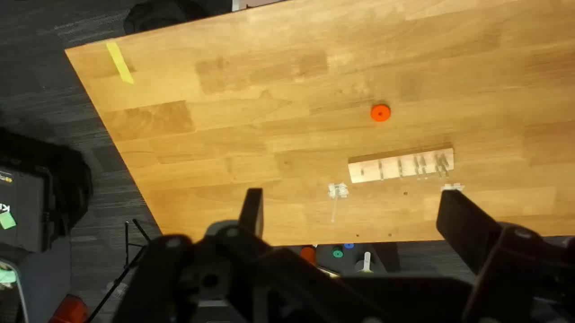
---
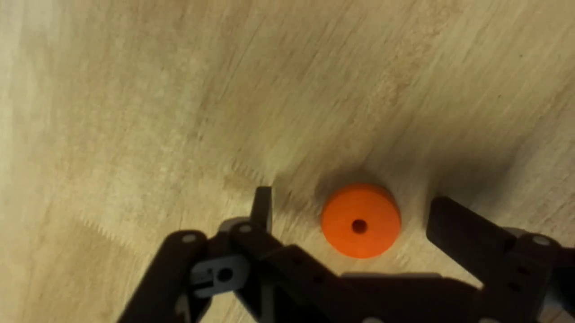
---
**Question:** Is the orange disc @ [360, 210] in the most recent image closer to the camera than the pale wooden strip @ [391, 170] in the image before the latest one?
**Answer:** Yes.

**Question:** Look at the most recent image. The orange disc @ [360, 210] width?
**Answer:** 3.7 cm.

